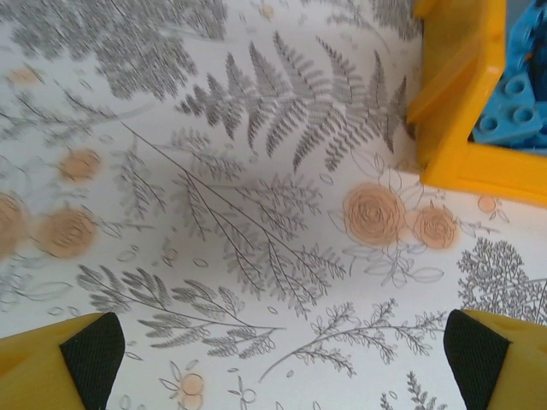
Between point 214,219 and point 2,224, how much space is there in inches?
4.37

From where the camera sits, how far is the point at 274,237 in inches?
7.62

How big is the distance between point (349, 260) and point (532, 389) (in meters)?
0.133

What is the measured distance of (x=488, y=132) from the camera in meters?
0.179

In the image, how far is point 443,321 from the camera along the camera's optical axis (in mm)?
194

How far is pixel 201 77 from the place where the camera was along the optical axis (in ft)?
0.701

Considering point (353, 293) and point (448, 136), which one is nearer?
point (448, 136)

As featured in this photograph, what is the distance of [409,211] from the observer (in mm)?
210

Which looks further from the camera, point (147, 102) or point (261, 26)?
point (261, 26)

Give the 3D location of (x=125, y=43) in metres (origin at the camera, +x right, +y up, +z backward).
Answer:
(-0.097, 0.104, -0.212)

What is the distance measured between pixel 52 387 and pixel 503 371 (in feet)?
0.311

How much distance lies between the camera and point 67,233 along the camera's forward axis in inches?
7.03

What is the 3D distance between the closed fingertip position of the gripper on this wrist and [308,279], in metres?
0.098

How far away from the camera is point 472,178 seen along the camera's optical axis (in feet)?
0.595

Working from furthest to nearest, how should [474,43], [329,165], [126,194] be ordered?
[329,165] > [126,194] > [474,43]

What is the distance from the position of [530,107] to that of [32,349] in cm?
22.5

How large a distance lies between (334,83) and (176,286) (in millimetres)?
165

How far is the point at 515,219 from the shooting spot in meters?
0.218

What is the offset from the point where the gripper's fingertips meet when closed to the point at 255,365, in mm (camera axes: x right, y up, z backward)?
(-13, -50, -81)

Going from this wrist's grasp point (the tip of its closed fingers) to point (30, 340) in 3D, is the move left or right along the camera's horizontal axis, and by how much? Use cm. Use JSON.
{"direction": "left", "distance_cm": 5.7}

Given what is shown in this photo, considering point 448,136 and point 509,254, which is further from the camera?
point 509,254

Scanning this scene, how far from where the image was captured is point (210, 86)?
0.213 m

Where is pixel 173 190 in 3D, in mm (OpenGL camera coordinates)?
(-60, 8, -192)

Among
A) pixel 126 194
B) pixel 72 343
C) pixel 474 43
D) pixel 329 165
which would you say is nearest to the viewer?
pixel 72 343

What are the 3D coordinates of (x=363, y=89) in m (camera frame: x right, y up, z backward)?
(0.060, 0.080, -0.228)

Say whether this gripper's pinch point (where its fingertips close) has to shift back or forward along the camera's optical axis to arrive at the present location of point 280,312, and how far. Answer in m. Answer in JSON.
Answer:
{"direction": "forward", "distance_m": 0.090}

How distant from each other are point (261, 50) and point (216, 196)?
107 millimetres
